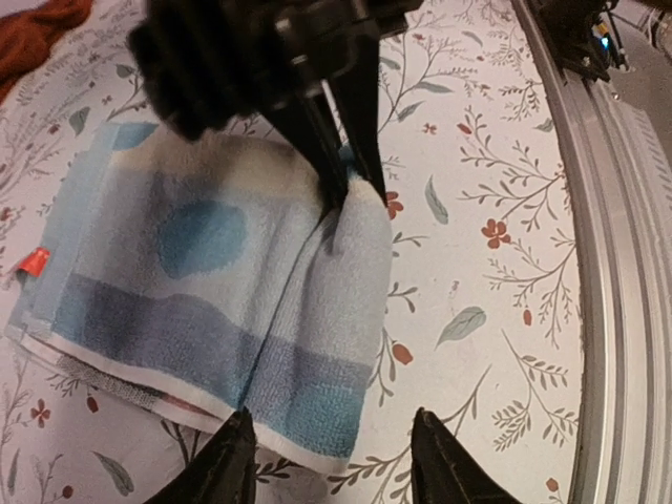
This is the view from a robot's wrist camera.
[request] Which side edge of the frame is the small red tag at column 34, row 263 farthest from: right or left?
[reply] right
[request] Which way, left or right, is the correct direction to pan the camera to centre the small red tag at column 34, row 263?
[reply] left
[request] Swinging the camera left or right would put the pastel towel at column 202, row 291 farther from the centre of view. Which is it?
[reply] right
